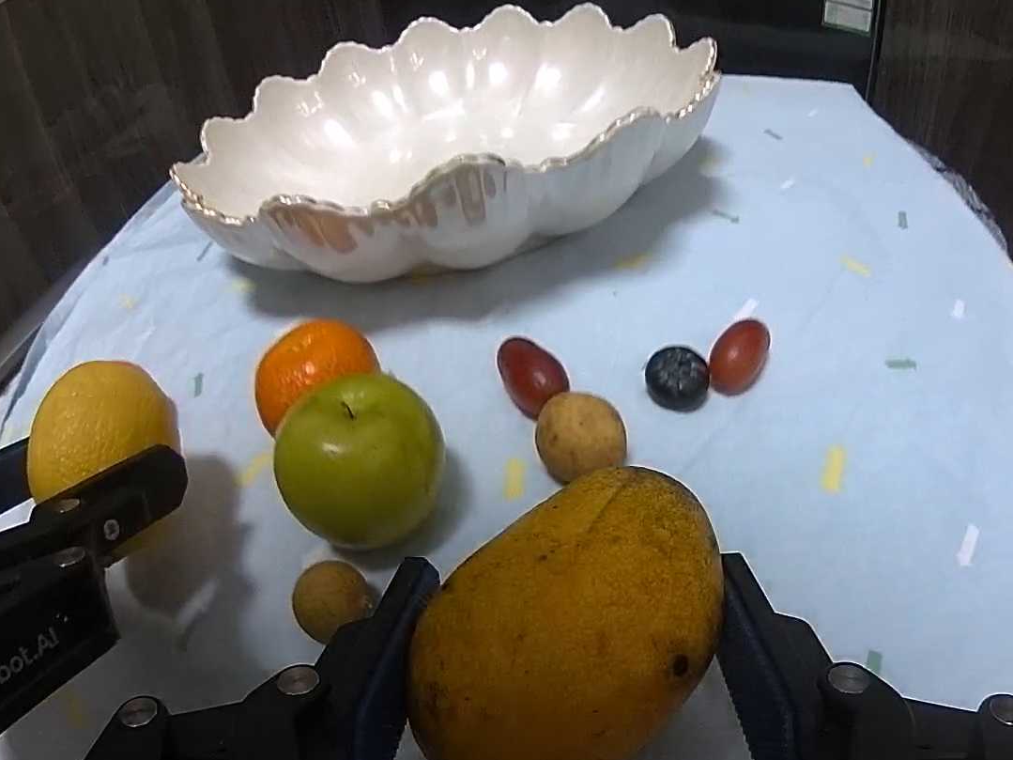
Versus the mango, is the blueberry closer or farther in camera depth?

Farther

Do you think the blueberry is too wide for the gripper fingers if they open to 0.01 m? Answer yes or no.

Yes

To sit in the horizontal centre of the image, should the blueberry move right or left?

Left

